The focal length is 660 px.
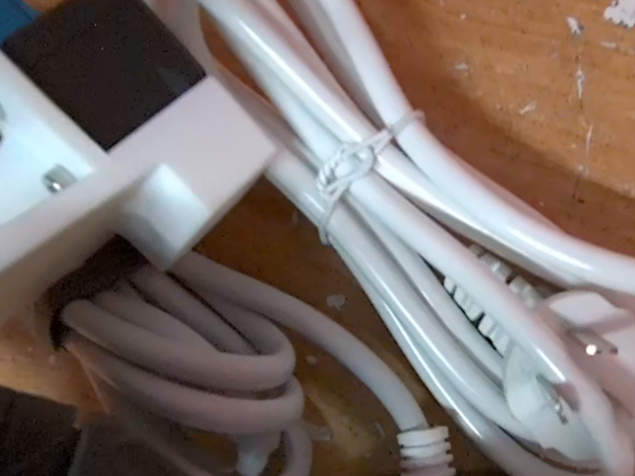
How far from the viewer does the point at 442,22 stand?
199mm

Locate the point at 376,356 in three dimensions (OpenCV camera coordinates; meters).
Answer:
(0.016, 0.029, 0.173)

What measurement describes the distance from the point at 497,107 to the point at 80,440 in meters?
0.13

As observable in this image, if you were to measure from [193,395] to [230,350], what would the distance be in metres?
0.02

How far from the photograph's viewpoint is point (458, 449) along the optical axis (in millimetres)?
166

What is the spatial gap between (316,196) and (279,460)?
2.56 inches

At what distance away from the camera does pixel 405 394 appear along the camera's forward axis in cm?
16.6

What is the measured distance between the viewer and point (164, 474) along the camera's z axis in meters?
0.12

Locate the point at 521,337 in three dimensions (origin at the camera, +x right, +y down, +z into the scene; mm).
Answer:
(43, 19, 134)

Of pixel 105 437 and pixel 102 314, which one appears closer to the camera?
pixel 105 437

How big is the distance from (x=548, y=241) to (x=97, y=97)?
0.10m

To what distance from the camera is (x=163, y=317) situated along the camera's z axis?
0.520 feet

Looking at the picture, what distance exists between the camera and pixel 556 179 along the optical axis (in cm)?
17.9

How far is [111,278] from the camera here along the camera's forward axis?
157mm

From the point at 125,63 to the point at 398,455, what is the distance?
0.348ft

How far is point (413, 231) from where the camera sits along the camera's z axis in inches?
6.03

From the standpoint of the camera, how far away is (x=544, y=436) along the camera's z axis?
0.14m

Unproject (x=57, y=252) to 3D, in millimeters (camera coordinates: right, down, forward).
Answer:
(-47, 4, 138)
